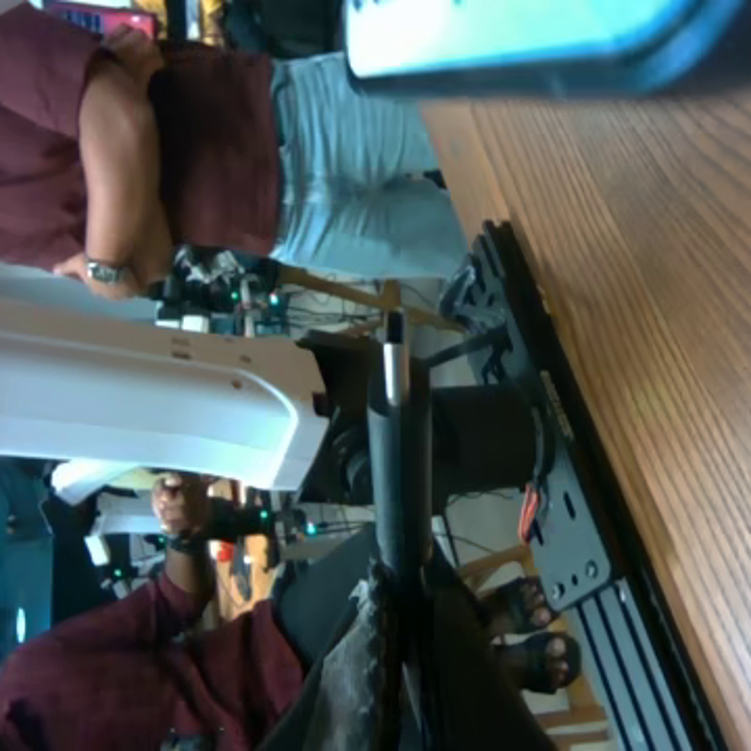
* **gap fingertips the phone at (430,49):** 7.2 cm
